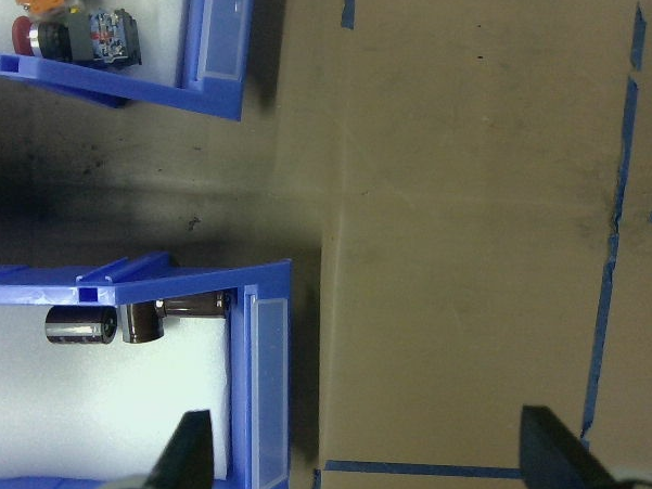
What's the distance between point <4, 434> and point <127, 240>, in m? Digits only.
0.186
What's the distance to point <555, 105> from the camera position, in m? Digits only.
0.405
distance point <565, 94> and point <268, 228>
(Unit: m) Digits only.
0.266
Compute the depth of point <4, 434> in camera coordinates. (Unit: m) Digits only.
0.410
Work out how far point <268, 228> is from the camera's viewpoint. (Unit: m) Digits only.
0.416
